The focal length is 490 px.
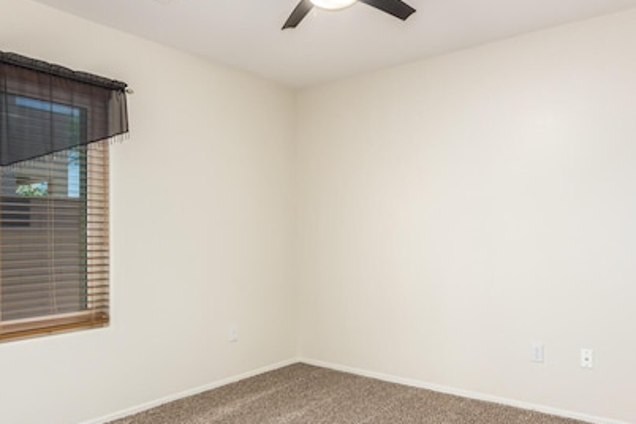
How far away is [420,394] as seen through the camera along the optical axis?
136 inches

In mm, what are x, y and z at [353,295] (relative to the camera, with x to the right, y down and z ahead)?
(309, 703, 4090)

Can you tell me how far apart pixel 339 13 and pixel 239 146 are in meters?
1.46

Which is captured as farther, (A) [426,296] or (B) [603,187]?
(A) [426,296]

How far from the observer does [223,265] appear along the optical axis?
12.8 feet

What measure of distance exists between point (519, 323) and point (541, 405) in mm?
544

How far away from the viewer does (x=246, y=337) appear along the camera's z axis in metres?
4.04

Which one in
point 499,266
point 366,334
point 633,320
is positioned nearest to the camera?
point 633,320

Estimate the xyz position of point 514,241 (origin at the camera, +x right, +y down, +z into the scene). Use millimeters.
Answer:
(1333, 200, 3223)

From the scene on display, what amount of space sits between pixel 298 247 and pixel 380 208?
956mm

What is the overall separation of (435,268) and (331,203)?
3.72ft

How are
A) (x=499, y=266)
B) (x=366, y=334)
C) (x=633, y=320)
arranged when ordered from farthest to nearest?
(x=366, y=334) > (x=499, y=266) > (x=633, y=320)

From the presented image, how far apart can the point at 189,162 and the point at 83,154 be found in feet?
2.38

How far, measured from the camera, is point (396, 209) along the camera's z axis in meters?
3.85

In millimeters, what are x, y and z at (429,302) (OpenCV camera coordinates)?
(848, 689, 3625)

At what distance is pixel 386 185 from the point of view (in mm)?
3917

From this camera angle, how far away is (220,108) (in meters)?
3.94

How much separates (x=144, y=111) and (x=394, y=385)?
2.67 m

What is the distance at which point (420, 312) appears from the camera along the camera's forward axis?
3.68m

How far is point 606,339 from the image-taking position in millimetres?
2831

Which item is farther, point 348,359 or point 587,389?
point 348,359

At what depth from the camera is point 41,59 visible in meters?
3.00

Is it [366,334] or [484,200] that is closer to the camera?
[484,200]
